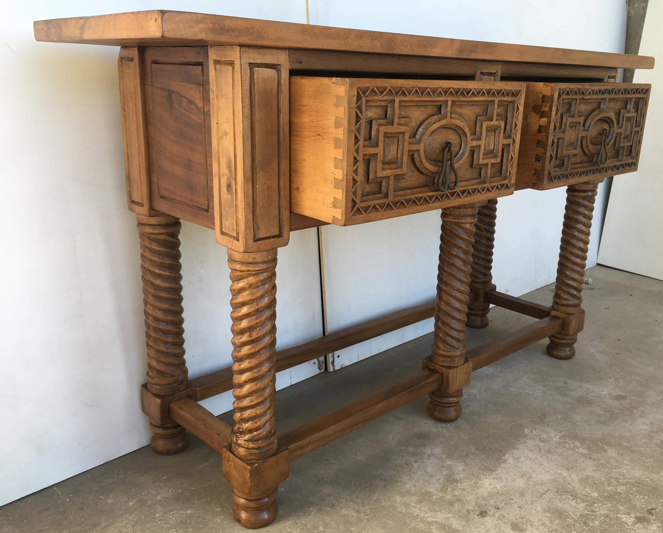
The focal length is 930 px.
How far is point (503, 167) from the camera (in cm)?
157.8
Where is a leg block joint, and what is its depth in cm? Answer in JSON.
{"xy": [256, 472], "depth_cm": 150.0}
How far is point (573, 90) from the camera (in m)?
1.705
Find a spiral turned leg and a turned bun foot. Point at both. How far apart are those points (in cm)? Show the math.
Spiral turned leg: pixel (254, 375), depth ≈ 147.7 cm
Turned bun foot: pixel (255, 510), depth ≈ 153.9 cm
Offset across the image ≈ 23.2 cm
Depth offset = 153.9 - 147.7 = 6.2 cm
Total distance = √(offset across the image² + depth offset²) = √(23.2² + 6.2²) = 24.0 cm
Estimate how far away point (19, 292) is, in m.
1.555
